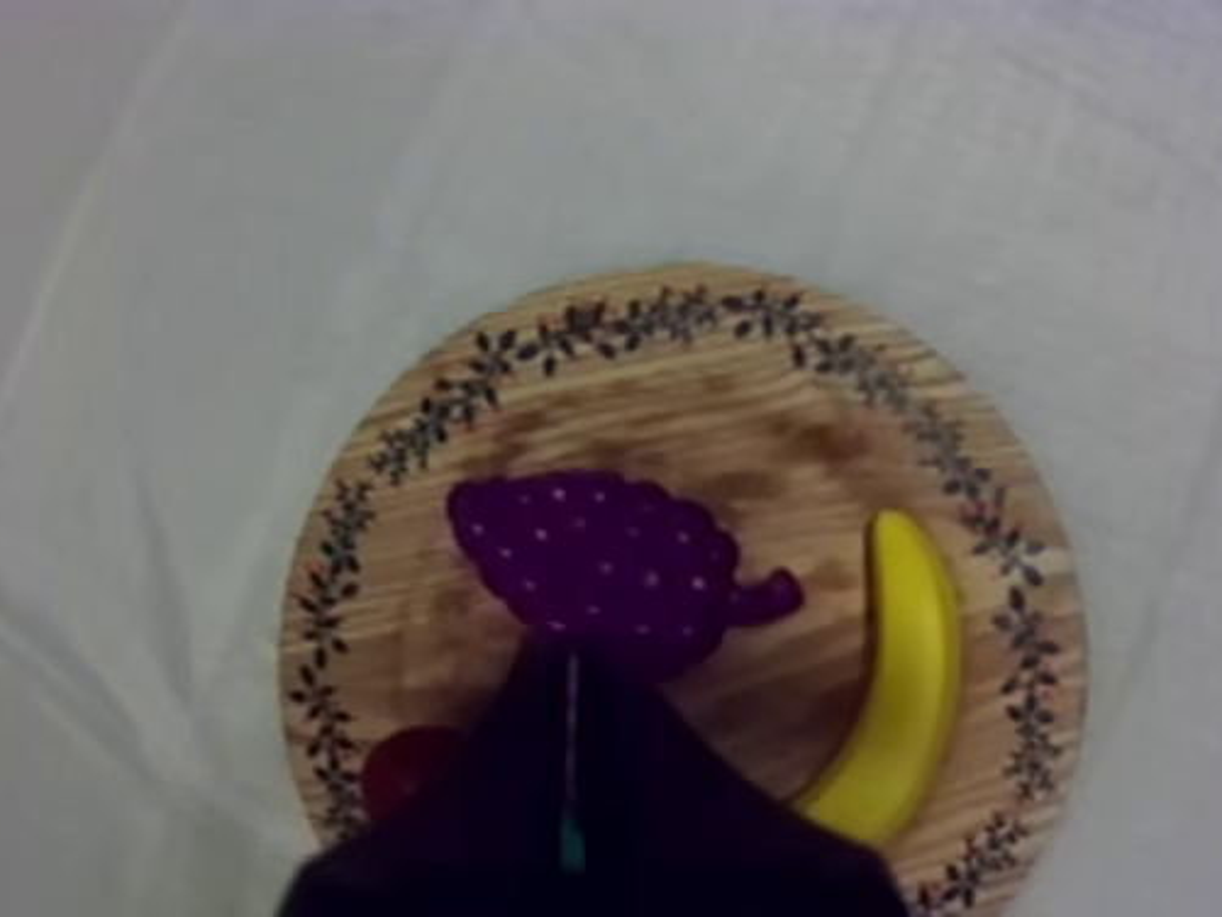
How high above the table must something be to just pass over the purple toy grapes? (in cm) around 5.0 cm
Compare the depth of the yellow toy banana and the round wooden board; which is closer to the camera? the yellow toy banana
